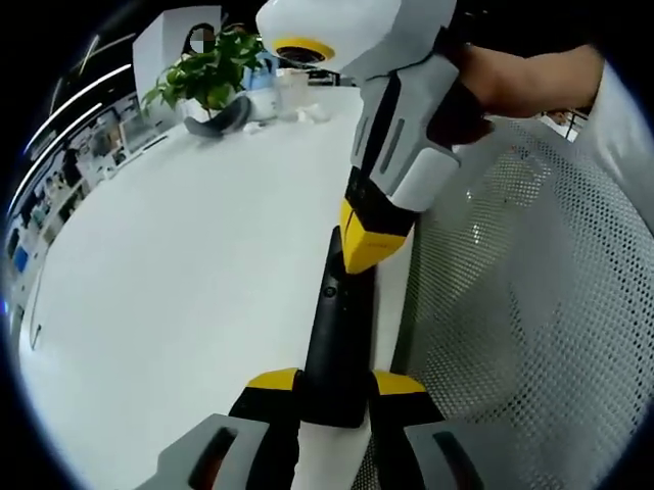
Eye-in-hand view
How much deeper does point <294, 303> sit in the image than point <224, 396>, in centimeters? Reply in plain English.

From the viewpoint, point <294, 303> is farther than point <224, 396> by approximately 4.5 cm.

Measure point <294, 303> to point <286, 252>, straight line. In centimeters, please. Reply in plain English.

Point <294, 303> and point <286, 252> sit about 5.0 cm from each other.

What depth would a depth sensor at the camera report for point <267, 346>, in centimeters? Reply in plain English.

From where the picture was taken, point <267, 346> is about 13.3 cm away.

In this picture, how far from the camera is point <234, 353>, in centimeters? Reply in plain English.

The camera is separated from point <234, 353> by 12.7 cm.

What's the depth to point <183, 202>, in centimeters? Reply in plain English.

The distance between the lens and point <183, 202> is 23.6 cm.

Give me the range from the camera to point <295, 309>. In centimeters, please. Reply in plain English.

The camera is separated from point <295, 309> by 15.0 cm.

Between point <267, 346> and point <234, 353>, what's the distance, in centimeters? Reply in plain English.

The distance from point <267, 346> to point <234, 353> is 2.5 cm.

